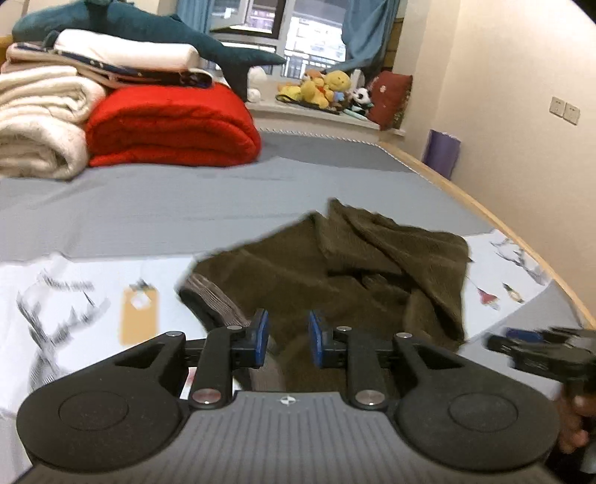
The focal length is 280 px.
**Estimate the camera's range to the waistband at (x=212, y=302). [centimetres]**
39.2 cm

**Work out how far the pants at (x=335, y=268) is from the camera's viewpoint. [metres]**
0.510 m

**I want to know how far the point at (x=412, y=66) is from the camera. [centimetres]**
134.8 cm

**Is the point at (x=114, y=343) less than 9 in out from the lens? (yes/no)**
no

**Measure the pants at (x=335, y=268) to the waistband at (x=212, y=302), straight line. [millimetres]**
233 mm

